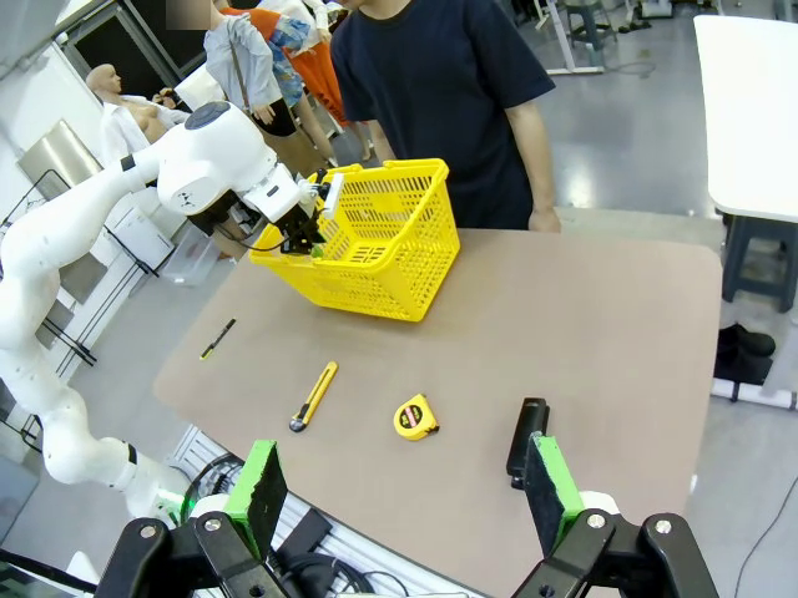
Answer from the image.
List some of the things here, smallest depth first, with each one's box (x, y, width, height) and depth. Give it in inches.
yellow tape measure: [394, 394, 45, 47], 25.7 in
yellow utility knife: [289, 361, 49, 71], 30.0 in
white table: [695, 15, 103, 381], 33.2 in
dark stool: [722, 216, 76, 97], 46.2 in
black shoe: [714, 350, 58, 35], 46.9 in
black shoe: [718, 324, 58, 34], 46.9 in
mannequin: [204, 0, 120, 176], 74.5 in
mannequin: [214, 0, 123, 166], 81.4 in
clear plastic bin: [160, 224, 61, 63], 135.1 in

